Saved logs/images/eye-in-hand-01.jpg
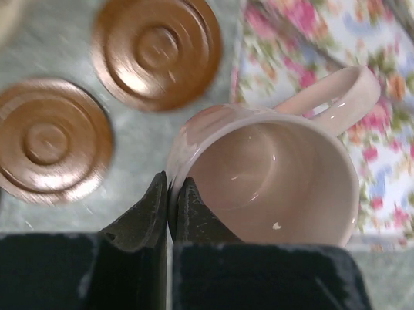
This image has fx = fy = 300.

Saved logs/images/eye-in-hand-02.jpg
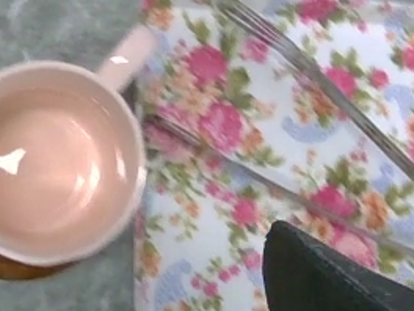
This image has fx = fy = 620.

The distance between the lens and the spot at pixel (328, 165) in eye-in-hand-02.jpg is 414 mm.
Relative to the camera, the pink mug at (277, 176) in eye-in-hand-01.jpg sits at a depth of 196 mm.
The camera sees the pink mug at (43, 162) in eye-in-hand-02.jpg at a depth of 349 mm.
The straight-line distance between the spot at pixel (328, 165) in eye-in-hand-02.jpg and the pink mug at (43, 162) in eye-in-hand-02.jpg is 184 mm.
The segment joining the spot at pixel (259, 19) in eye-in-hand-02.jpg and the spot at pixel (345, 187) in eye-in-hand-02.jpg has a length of 122 mm.
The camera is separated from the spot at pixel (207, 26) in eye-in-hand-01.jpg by 251 mm.
